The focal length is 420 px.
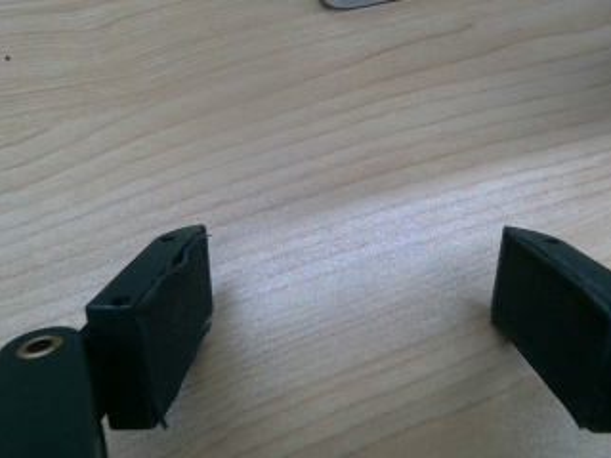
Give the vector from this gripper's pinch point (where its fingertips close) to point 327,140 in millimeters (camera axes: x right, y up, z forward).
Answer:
(-4, 36, 20)

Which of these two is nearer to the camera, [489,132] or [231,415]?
[231,415]

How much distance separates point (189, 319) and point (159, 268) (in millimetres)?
13

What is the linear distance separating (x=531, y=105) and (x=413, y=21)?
0.057 meters

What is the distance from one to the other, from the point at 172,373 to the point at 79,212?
7.1 centimetres

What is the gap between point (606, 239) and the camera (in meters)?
0.114

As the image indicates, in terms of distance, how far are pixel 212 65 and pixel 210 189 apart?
0.180ft

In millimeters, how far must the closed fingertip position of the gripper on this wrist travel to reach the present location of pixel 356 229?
9

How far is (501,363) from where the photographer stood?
98 mm

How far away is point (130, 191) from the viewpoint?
12.4cm

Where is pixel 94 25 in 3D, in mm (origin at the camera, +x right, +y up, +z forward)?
(-83, 80, 163)

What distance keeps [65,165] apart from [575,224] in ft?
0.503

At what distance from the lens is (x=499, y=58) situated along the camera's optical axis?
15.1 centimetres

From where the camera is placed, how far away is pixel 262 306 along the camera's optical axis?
0.106 metres

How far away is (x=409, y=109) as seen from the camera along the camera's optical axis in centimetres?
13.9

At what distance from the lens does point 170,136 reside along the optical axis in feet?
0.442

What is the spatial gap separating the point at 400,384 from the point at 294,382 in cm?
2.5

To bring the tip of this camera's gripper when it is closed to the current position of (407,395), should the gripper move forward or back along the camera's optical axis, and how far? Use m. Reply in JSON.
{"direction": "back", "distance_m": 0.018}

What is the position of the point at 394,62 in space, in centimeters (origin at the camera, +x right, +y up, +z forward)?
(3.2, 6.1, 15.1)

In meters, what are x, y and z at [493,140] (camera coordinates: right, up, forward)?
(0.060, 0.029, 0.132)

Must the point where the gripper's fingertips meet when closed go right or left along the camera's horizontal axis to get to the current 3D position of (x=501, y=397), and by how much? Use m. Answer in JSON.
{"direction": "right", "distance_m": 0.034}

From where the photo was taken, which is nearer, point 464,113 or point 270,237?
point 270,237

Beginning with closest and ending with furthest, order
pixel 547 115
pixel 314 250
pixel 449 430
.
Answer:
1. pixel 449 430
2. pixel 314 250
3. pixel 547 115

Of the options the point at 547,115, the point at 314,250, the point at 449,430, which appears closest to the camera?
the point at 449,430

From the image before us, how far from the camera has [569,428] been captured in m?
0.091

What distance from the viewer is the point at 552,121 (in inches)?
5.34

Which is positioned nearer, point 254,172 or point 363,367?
point 363,367
